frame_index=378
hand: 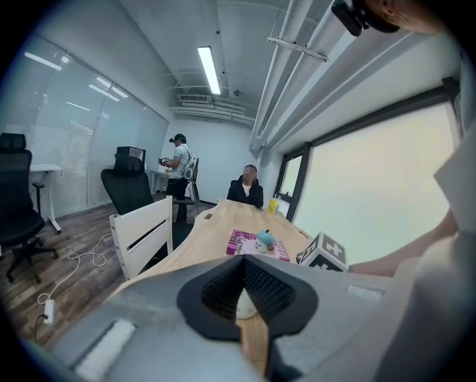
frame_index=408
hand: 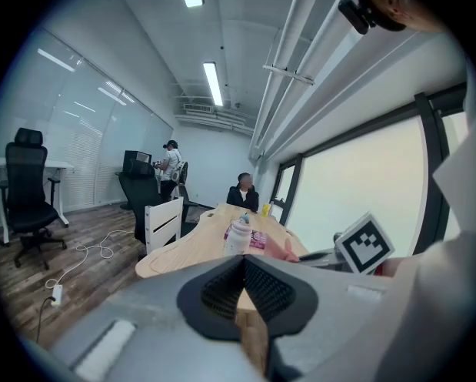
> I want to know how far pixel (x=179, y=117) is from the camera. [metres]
3.24 metres
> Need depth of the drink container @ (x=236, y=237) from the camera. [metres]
0.33 metres
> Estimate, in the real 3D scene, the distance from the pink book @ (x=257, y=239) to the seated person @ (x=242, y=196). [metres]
1.13 metres
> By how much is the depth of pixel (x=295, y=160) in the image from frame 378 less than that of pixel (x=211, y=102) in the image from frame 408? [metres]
1.06 metres
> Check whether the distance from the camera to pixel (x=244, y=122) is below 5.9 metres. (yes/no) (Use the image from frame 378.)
yes
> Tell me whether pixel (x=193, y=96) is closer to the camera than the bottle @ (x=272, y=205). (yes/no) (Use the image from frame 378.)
no
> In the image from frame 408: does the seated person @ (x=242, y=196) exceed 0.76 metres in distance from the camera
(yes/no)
yes
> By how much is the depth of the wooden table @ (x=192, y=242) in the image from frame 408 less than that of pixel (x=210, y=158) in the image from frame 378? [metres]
2.98 metres
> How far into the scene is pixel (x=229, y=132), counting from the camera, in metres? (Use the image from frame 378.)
3.36 metres
